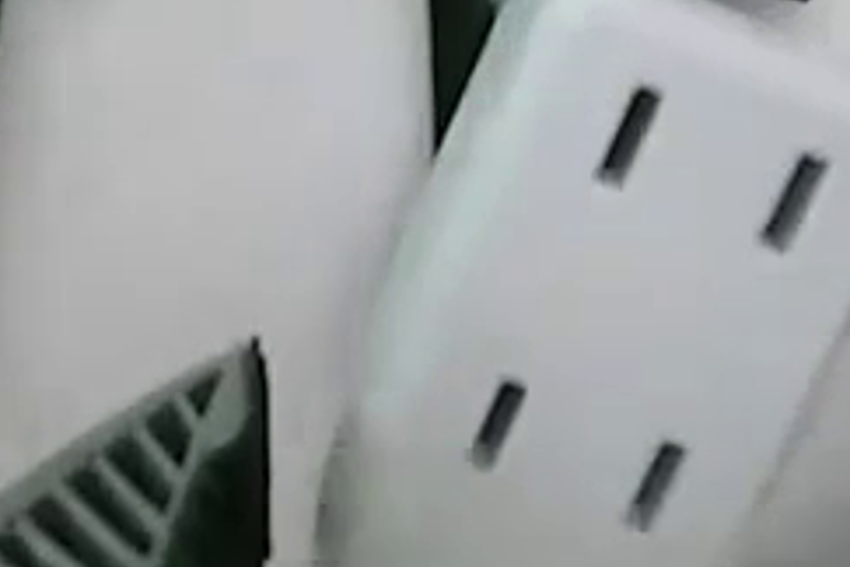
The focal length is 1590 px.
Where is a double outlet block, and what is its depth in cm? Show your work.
Pixel: (620, 288)
Endpoints: (384, 272), (785, 454)
Size in the image = √((785 − 384)² + (454 − 272)²) = 440 px
True size ≈ 3.4 cm
Distance from the camera = focal length × true size ÷ size in the image = 1590 × 3.4 ÷ 440 = 12.3 cm
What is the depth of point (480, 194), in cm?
12.0
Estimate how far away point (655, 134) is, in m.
0.12
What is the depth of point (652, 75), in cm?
11.5
